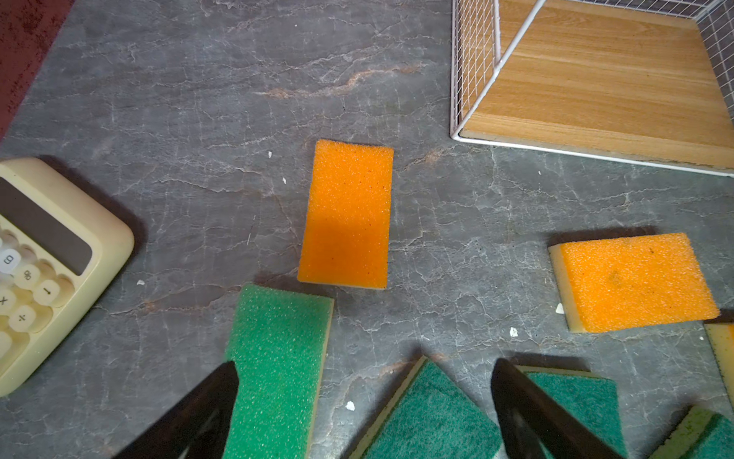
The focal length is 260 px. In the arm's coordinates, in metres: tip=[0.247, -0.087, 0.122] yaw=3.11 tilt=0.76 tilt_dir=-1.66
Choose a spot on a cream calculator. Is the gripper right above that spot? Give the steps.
Cream calculator: at (65, 243)
Spot straight below the gripper: (353, 341)
Error right in the picture ≈ -0.214 m
Error up in the picture ≈ 0.068 m
Picture right, in the arm's axes = (cos(yaw), sin(yaw)) = (cos(3.11), sin(3.11)) = (-1.000, 0.032)
Picture up, in the arm's axes = (-sin(yaw), cos(yaw)) = (-0.032, -1.000)
Move = error right * picture right + error up * picture up = -0.214 * (-1.000, 0.032) + 0.068 * (-0.032, -1.000) = (0.212, -0.075) m
Target = tip + move = (0.247, -0.087) + (0.212, -0.075) = (0.459, -0.162) m
Length of the move = sqrt(0.212^2 + (-0.075)^2) = 0.225 m
Lined up (within 0.02 m)? 0.225 >= 0.02, so no
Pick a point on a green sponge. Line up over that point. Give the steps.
Green sponge: at (276, 348)
Spot straight below the gripper: (353, 341)
Error right in the picture ≈ -0.056 m
Error up in the picture ≈ -0.002 m
Picture right, in the arm's axes = (cos(yaw), sin(yaw)) = (cos(3.11), sin(3.11)) = (-1.000, 0.032)
Picture up, in the arm's axes = (-sin(yaw), cos(yaw)) = (-0.032, -1.000)
Move = error right * picture right + error up * picture up = -0.056 * (-1.000, 0.032) + (-0.002) * (-0.032, -1.000) = (0.056, 0.000) m
Target = tip + move = (0.247, -0.087) + (0.056, 0.000) = (0.303, -0.087) m
Length of the move = sqrt(0.056^2 + 0.000^2) = 0.056 m
Lined up before the move (within 0.02 m)? 0.056 >= 0.02, so no
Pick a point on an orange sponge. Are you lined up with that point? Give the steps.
Orange sponge: at (348, 217)
Spot straight below the gripper: (353, 341)
Error right in the picture ≈ -0.006 m
Error up in the picture ≈ 0.091 m
Picture right, in the arm's axes = (cos(yaw), sin(yaw)) = (cos(3.11), sin(3.11)) = (-1.000, 0.032)
Picture up, in the arm's axes = (-sin(yaw), cos(yaw)) = (-0.032, -1.000)
Move = error right * picture right + error up * picture up = -0.006 * (-1.000, 0.032) + 0.091 * (-0.032, -1.000) = (0.003, -0.091) m
Target = tip + move = (0.247, -0.087) + (0.003, -0.091) = (0.250, -0.178) m
Length of the move = sqrt(0.003^2 + (-0.091)^2) = 0.091 m
Lined up (within 0.02 m)? 0.091 >= 0.02, so no
